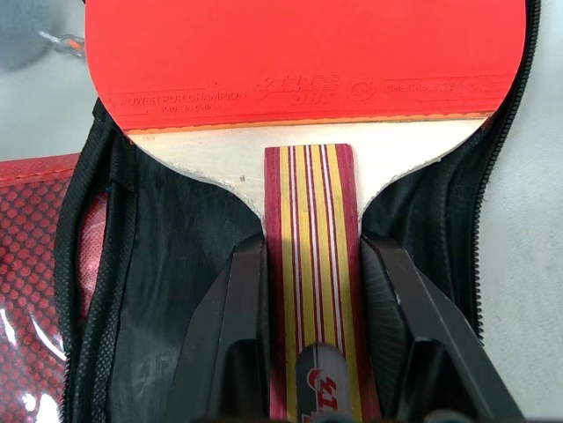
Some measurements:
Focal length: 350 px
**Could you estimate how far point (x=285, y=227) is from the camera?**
~8.8cm

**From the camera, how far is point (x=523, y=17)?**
~10.7cm

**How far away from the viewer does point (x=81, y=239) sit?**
~13.0cm

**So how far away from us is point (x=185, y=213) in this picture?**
~13.0cm

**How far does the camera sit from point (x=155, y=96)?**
~10.8cm

